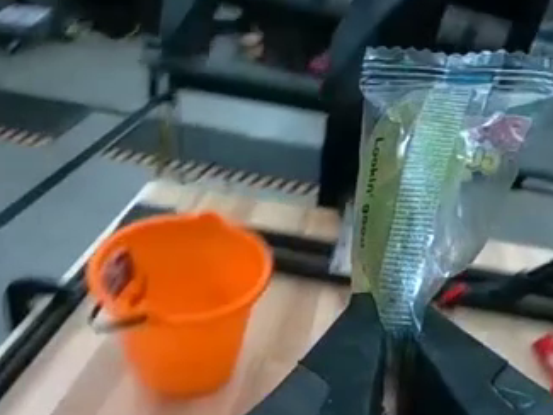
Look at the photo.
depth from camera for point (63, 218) 2.35 meters
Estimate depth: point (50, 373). 0.58 meters
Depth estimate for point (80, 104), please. 3.39 meters
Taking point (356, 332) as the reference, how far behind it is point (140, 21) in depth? 0.14 meters
